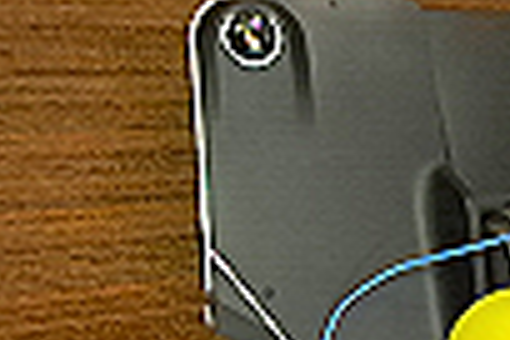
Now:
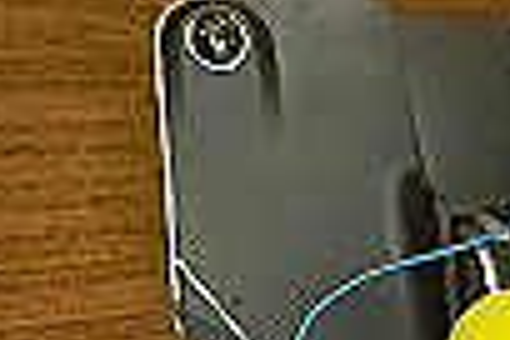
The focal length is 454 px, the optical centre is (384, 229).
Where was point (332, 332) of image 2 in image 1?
[361, 325]
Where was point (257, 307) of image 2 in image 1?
[288, 300]
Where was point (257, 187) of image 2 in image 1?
[289, 182]
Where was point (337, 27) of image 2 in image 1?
[368, 25]
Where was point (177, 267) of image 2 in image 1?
[212, 260]
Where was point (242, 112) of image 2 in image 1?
[275, 108]
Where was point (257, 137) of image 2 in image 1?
[290, 133]
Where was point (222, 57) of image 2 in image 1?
[257, 52]
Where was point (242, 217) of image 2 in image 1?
[275, 211]
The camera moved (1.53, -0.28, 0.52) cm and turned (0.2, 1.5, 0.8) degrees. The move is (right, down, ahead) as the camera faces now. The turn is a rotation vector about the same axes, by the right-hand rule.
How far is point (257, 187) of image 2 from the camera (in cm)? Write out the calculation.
Match in image 1: (289, 182)
Lens distortion: small
Corrected for the turn = (289, 182) rotated by (-0.2, -1.5, -0.8) degrees = (276, 185)
Disparity in x = 276 − 257 = 19 px
Pixels from centre = 276 − 384 = -108 px
Depth = (focal length × move right − pixels from centre × move ahead) ÷ disparity = (454 × 1.53 − (-108) × 0.52) ÷ 19 = (694.62 − (-56.16)) ÷ 19 = 750.78 ÷ 19 = 39.5 cm
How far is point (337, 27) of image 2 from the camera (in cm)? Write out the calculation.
Match in image 1: (368, 25)
Lens distortion: small
Corrected for the turn = (368, 25) rotated by (-0.2, -1.5, -0.8) degrees = (353, 27)
Disparity in x = 353 − 337 = 16 px
Pixels from centre = 353 − 384 = -31 px
Depth = (focal length × move right − pixels from centre × move ahead) ÷ disparity = (454 × 1.53 − (-31) × 0.52) ÷ 16 = (694.62 − (-16.12)) ÷ 16 = 710.74 ÷ 16 = 44.4 cm
